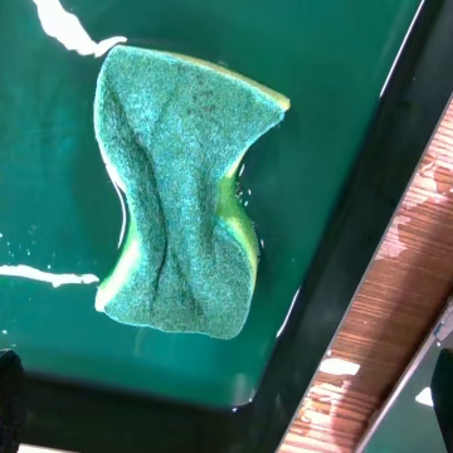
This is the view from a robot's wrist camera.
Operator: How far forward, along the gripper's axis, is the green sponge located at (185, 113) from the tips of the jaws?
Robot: Roughly 7.9 centimeters.
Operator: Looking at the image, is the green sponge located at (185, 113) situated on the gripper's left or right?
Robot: For the green sponge located at (185, 113), it's left.
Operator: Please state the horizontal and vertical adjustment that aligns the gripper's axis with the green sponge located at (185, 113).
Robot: Move 1.5 centimeters left and 4.4 centimeters up.
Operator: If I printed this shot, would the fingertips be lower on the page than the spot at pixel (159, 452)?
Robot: No.
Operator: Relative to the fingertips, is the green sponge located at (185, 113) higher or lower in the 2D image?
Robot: The green sponge located at (185, 113) is higher in the 2D image.
